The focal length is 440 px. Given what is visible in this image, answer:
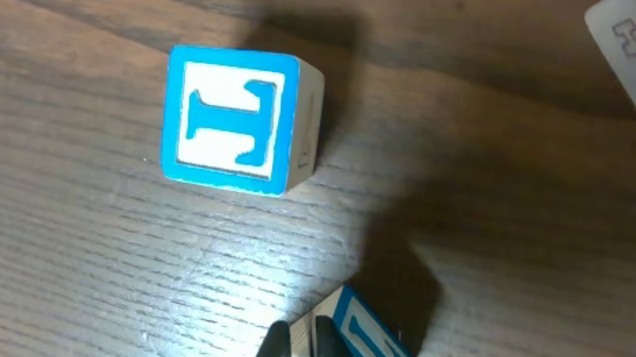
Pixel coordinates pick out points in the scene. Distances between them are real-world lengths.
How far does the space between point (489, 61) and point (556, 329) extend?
71 millimetres

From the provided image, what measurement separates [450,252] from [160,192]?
0.087 meters

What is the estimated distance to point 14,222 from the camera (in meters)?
0.145

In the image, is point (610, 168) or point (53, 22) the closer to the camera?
point (610, 168)

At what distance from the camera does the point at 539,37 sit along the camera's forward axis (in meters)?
0.111

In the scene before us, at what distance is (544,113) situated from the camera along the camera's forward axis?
113 mm

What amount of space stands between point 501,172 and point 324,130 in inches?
1.85

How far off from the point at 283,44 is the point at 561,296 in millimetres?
99

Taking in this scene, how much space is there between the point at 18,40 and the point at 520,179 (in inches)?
6.16

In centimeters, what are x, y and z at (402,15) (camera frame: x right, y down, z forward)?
(2.1, -4.2, 11.6)

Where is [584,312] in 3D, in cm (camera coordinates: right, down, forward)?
(6.8, 3.4, 11.6)

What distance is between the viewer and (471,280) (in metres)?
0.120

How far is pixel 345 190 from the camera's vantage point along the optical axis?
124 millimetres

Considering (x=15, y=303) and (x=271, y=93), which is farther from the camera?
(x=15, y=303)

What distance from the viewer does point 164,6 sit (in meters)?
0.128

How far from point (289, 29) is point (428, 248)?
71 millimetres

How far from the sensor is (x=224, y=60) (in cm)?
9.4

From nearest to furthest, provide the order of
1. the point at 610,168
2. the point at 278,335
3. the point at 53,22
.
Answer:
the point at 278,335, the point at 610,168, the point at 53,22

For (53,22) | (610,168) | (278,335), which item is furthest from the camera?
(53,22)

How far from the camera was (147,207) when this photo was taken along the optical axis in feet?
0.444

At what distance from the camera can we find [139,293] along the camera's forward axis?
0.139 m

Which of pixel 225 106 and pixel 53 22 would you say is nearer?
pixel 225 106

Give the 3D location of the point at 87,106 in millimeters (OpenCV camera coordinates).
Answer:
(-73, -23, 136)
